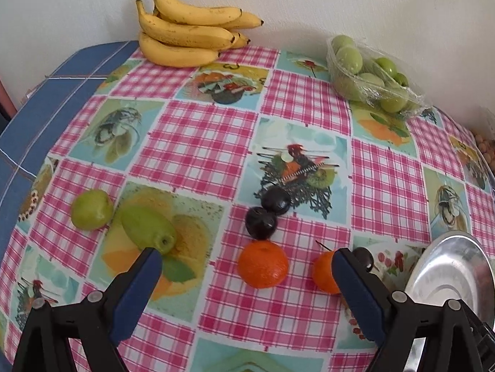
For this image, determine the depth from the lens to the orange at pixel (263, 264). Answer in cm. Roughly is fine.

16

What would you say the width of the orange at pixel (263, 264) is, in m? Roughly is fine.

0.04

